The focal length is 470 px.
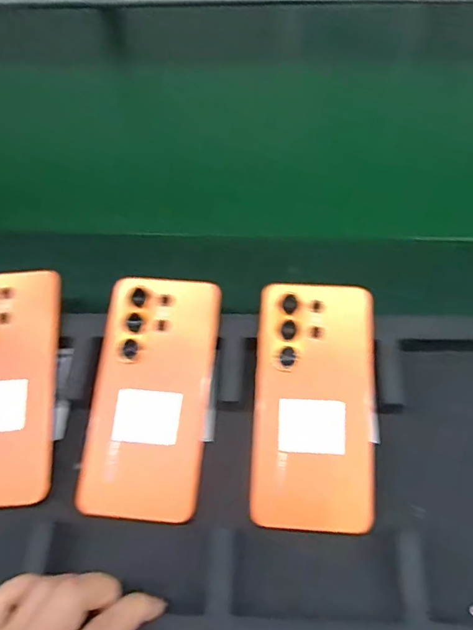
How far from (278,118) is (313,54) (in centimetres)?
10.1

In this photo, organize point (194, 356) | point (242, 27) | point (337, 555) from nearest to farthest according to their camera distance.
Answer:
point (337, 555) → point (194, 356) → point (242, 27)

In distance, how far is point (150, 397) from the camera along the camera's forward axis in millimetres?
332

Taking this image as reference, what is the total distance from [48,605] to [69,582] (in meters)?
0.01

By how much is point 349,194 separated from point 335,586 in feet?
1.98

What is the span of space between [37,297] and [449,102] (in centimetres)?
64.6

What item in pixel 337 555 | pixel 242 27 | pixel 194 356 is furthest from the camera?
pixel 242 27

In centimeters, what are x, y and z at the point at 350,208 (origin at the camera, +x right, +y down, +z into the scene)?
(18.4, -17.0, 75.4)

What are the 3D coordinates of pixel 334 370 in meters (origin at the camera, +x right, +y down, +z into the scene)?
(0.070, 0.040, 0.327)

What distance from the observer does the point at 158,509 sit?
0.31 meters

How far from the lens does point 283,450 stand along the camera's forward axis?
312 millimetres

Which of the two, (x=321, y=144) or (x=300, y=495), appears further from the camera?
(x=321, y=144)

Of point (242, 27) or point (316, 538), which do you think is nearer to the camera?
point (316, 538)

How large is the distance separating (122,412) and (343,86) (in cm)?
61.7

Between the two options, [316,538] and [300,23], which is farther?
[300,23]

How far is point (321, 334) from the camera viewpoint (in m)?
0.33

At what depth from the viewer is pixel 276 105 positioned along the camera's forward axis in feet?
2.38

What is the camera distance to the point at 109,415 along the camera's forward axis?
32.6cm

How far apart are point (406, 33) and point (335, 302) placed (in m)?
0.56

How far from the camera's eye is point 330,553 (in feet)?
0.96

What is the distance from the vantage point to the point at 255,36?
0.70 meters

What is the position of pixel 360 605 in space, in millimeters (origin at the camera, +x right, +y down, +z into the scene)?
(76, 178, 275)

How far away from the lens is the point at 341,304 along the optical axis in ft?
1.11
